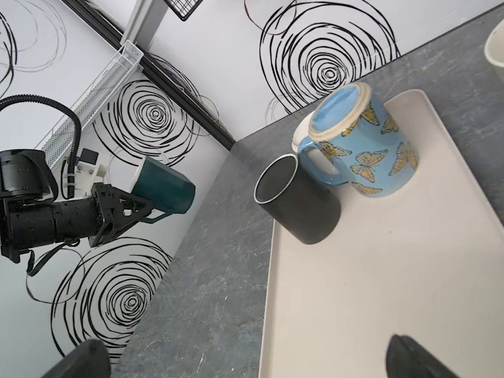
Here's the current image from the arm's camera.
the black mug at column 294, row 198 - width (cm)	7.2
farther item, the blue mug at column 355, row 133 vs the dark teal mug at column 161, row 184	dark teal mug
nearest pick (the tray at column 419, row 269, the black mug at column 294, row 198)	tray
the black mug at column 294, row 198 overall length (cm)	12.1
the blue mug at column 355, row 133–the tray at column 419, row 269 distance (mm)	141
